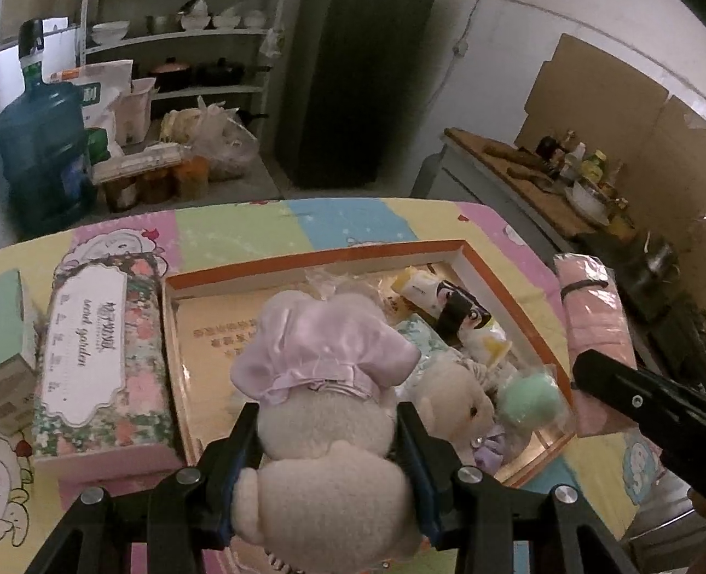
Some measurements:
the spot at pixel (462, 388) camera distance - 17 cm
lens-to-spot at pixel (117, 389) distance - 13 cm
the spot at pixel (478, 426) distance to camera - 16 cm
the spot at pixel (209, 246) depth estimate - 30 cm
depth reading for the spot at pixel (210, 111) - 91 cm
